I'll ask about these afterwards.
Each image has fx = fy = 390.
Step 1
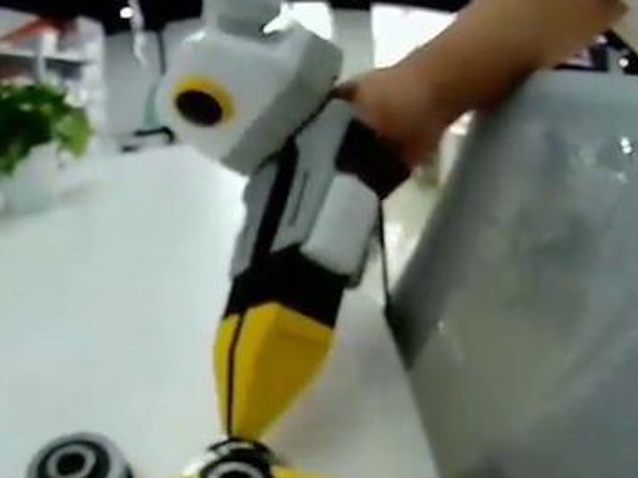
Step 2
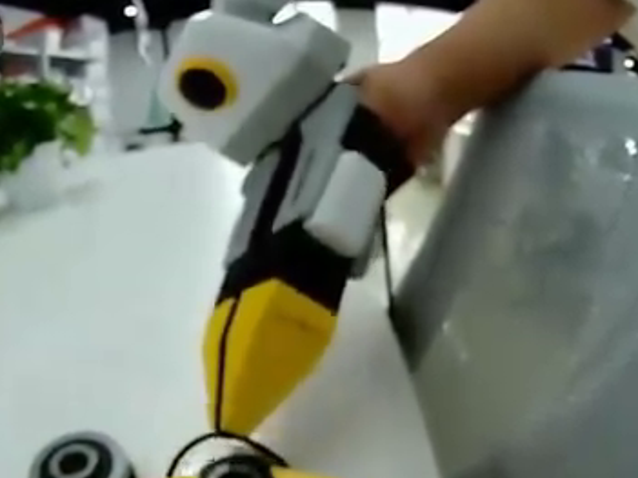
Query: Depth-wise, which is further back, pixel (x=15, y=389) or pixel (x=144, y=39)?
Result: pixel (x=144, y=39)
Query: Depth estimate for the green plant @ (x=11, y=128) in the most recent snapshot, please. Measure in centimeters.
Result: 53
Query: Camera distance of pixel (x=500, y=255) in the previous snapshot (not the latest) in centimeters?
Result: 22
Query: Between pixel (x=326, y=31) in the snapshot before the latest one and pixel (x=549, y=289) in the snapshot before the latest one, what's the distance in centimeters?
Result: 534
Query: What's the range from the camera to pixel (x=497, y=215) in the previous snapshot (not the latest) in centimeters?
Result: 23
